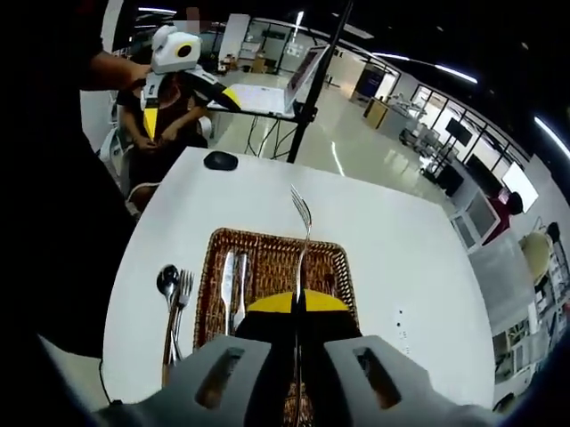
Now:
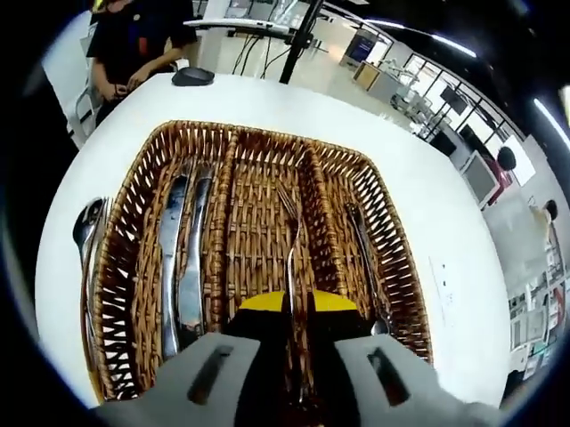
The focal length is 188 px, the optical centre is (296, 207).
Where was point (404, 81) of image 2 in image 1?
[412, 114]
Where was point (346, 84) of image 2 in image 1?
[355, 124]
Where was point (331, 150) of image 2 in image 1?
[317, 244]
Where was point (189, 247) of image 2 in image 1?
[238, 300]
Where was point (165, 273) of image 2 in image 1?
[226, 312]
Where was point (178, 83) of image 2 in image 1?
[209, 165]
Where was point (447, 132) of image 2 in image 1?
[454, 164]
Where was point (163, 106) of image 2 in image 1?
[202, 192]
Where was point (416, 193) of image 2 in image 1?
[388, 257]
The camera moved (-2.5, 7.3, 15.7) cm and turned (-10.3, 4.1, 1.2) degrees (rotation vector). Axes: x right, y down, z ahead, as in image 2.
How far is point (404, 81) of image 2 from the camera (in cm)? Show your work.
In image 1: (412, 114)
Lens distortion: too large to triangulate
Estimated depth ≈ 363.1 cm
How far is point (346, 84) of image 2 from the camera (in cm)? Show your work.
In image 1: (355, 124)
Lens distortion: too large to triangulate
Estimated depth ≈ 367.0 cm
